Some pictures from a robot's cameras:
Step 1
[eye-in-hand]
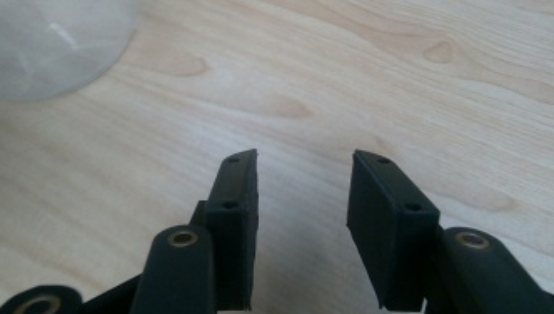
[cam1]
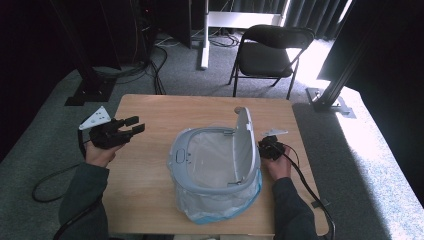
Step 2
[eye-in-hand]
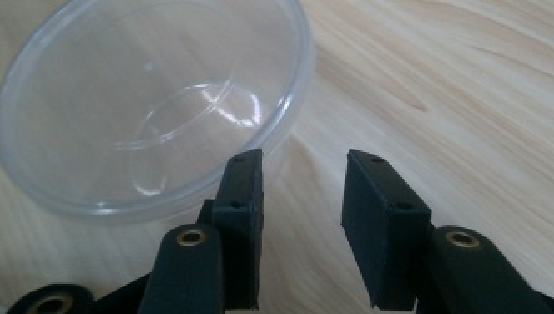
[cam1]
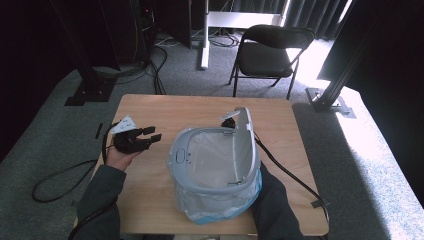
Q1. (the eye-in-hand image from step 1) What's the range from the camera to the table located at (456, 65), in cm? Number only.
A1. 16.2

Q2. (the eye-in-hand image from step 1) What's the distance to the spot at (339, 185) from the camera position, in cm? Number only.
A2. 13.6

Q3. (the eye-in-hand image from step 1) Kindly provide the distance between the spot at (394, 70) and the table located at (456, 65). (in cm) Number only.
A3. 2.8

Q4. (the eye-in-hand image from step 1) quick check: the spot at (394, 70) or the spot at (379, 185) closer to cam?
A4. spot at (379, 185)

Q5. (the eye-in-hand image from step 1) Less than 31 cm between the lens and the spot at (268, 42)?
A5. Yes.

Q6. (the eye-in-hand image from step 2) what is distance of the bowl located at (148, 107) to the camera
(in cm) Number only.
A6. 17.2

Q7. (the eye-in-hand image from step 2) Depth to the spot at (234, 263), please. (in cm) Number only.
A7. 7.3

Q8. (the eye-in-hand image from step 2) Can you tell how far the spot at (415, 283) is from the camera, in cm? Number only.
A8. 7.6

